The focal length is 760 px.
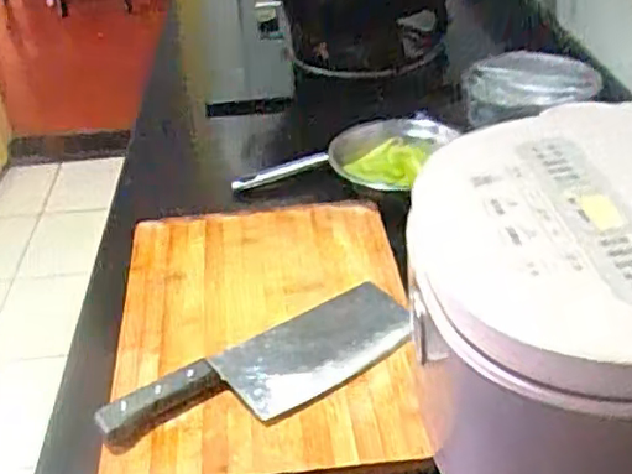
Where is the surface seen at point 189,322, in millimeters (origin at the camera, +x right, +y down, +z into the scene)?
(-116, 79, 702)

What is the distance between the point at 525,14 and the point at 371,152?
1.990 ft

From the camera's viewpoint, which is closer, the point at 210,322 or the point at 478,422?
the point at 478,422

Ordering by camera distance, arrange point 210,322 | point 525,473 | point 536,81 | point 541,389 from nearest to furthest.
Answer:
1. point 541,389
2. point 525,473
3. point 210,322
4. point 536,81

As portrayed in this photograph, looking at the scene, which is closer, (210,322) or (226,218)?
(210,322)

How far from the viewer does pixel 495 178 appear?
0.497 metres

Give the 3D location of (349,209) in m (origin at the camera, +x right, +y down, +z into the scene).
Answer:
(0.036, -0.029, 0.820)

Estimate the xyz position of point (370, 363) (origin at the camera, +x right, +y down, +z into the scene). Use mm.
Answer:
(45, 105, 638)

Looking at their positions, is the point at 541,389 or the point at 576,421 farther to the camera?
the point at 576,421

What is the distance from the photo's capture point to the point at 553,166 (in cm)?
50.3

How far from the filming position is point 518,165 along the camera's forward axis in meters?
0.513

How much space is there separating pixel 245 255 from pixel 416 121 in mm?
303

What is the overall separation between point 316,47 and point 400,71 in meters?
0.198

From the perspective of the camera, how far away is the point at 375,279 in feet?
2.445

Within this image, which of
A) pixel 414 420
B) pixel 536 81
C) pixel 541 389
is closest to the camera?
pixel 541 389

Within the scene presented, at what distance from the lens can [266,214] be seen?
2.717 ft

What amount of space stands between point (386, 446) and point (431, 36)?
1056mm

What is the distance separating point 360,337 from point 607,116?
0.872 feet

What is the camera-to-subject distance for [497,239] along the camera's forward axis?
460mm

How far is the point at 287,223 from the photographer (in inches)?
32.29

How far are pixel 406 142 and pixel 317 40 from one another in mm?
561

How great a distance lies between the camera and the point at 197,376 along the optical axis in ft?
1.987

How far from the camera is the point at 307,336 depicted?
0.665 meters
